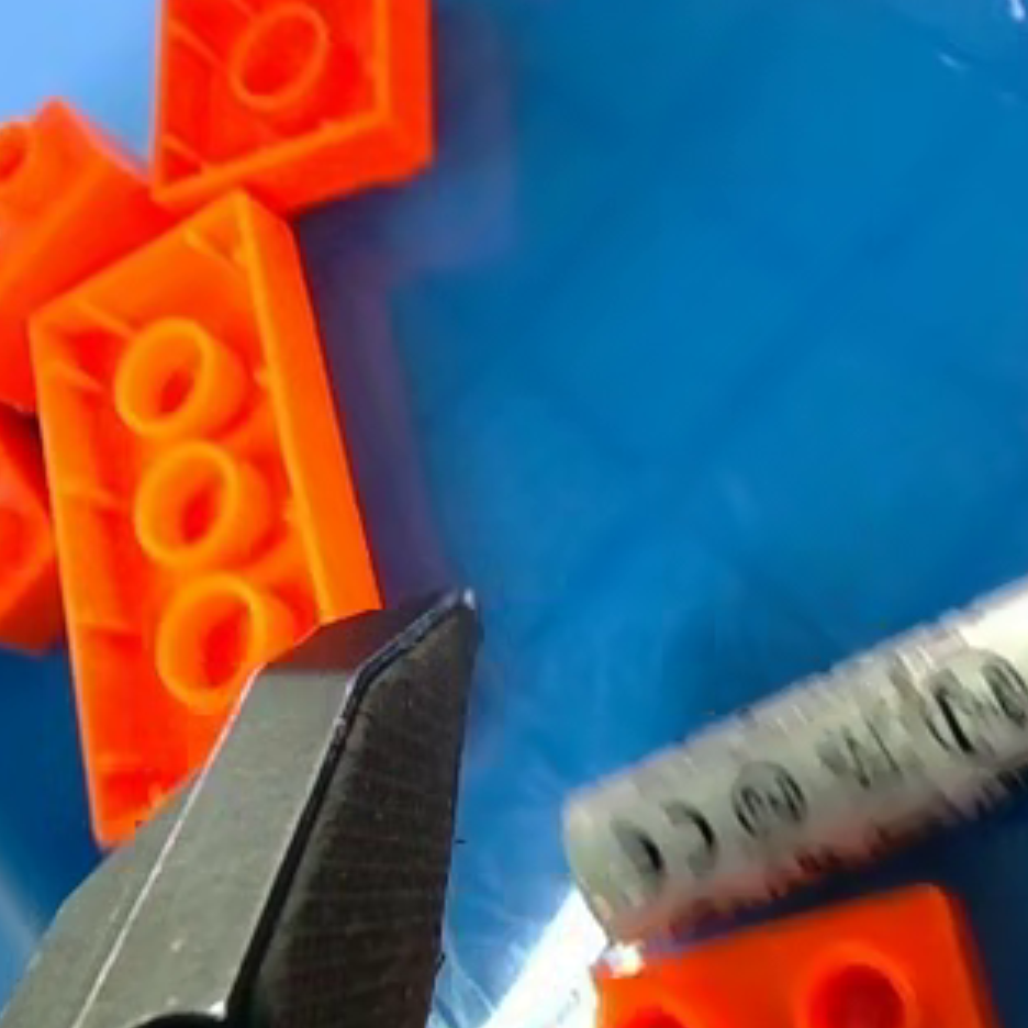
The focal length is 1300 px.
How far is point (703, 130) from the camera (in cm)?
13.8
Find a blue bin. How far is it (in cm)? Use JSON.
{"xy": [828, 80], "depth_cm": 13.5}
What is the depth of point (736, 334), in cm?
13.0
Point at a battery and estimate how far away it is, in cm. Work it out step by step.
Position in the image: (1026, 686)
Edges: (825, 674), (903, 842)
Apparent size = sqrt((903 - 825)^2 + (842 - 674)^2) = 185 px
Actual size: about 1.4 cm
Distance from the camera = focal length * actual size / apparent size = 1300 * 1.4 / 185 = 9.8 cm
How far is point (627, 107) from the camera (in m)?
0.14
